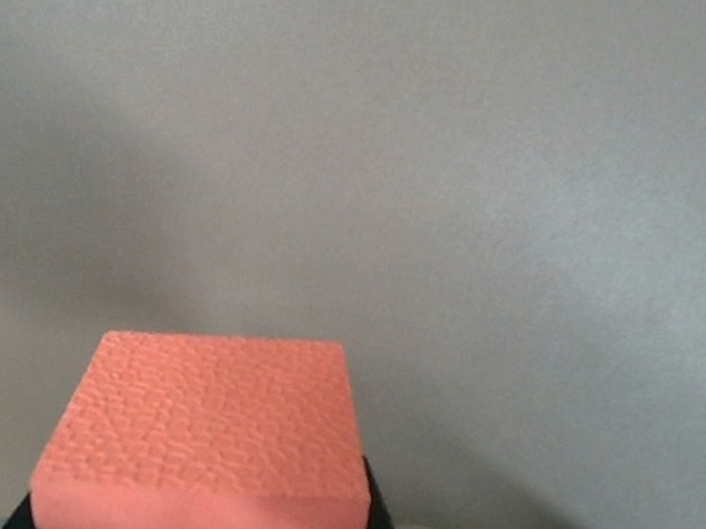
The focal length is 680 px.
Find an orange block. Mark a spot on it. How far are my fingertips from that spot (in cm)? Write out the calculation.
Where the fingertips would meet: at (211, 507), depth ≈ 16.4 cm
Orange block: at (200, 493), depth ≈ 11.8 cm
Forward = object depth - fingertip depth = 11.8 - 16.4 = -4.6 cm
Right of the fingertips ≈ 0.1 cm
Down from the fingertips ≈ -2.0 cm
Distance = √(forward² + right² + down²) = √((-4.6)² + 0.1² + (-2.0)²) = 5.0 cm
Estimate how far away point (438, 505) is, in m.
0.307
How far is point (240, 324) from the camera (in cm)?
29.4
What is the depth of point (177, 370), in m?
0.156
